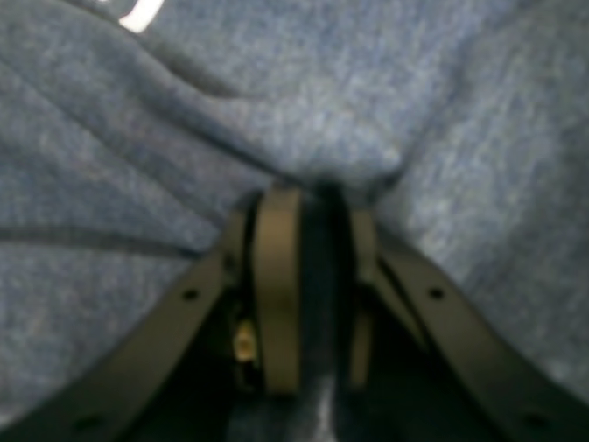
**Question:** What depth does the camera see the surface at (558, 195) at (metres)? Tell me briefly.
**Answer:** 0.101 metres, roughly.

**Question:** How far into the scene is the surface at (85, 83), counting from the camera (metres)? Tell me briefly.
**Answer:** About 0.119 metres.

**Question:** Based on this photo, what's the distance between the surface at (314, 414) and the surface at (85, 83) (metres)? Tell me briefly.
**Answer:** Best guess: 0.093 metres.

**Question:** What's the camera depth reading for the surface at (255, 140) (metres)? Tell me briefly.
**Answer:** Around 0.108 metres.

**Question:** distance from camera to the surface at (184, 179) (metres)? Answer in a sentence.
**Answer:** Its depth is about 0.114 metres.

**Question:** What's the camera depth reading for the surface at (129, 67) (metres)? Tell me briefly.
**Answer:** 0.117 metres from the camera.

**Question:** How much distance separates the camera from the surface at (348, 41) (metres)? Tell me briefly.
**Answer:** 0.111 metres or so.

